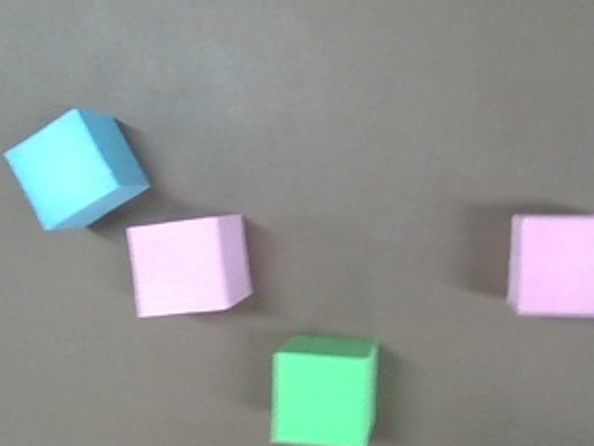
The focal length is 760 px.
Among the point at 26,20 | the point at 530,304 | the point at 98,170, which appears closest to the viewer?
the point at 530,304

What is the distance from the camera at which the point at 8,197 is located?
1.900ft

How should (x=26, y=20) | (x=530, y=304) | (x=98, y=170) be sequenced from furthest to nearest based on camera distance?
(x=26, y=20)
(x=98, y=170)
(x=530, y=304)

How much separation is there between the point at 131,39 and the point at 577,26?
1.017ft

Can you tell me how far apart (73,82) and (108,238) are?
0.117 meters

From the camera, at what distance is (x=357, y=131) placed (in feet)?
1.742

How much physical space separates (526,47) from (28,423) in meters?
0.463

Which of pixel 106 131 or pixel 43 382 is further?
pixel 43 382

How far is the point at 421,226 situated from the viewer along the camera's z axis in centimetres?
52.6

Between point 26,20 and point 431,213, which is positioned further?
point 26,20

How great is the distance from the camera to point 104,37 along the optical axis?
1.836 ft

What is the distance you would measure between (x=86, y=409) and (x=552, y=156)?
390 mm

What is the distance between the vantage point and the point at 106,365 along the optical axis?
1.878ft

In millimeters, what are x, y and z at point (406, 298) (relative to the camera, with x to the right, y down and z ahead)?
(77, 54, 530)

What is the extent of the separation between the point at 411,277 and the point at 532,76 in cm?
15.8

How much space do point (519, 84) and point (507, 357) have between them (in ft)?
0.614

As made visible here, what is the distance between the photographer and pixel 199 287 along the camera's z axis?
49.2 cm

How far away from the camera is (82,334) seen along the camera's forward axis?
574 mm

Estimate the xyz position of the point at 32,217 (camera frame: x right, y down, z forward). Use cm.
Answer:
(-20.0, -0.4, 57.7)

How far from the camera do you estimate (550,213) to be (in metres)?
0.510

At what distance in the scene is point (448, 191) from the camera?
20.53 inches

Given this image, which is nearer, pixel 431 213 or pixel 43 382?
pixel 431 213

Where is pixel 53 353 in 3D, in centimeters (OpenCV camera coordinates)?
(-18.7, 10.1, 57.9)
